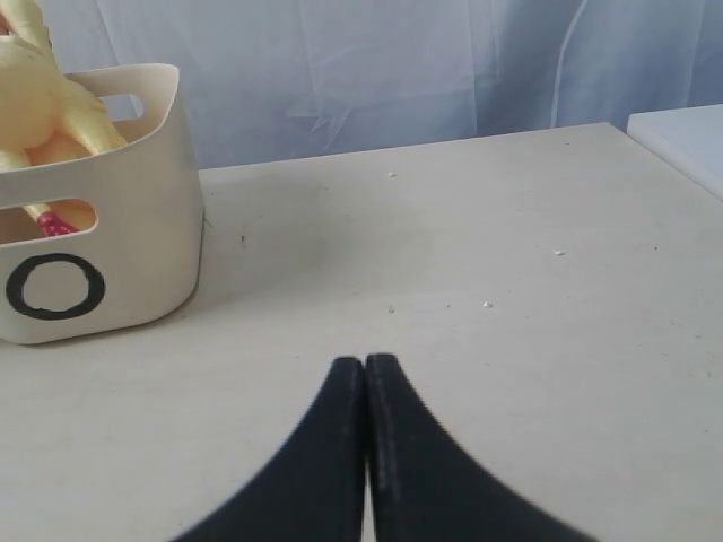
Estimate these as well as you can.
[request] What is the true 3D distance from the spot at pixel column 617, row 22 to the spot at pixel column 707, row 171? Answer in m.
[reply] About 0.303 meters.
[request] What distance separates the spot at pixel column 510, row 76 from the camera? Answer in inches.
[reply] I'd say 30.1 inches.
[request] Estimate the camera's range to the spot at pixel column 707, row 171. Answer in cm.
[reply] Roughly 52.9 centimeters from the viewpoint.
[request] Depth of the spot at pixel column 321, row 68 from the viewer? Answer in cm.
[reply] Close to 74.8 centimeters.
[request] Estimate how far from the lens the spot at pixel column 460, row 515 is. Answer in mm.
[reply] Around 63 millimeters.
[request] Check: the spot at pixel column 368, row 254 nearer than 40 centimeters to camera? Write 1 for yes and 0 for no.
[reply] 0
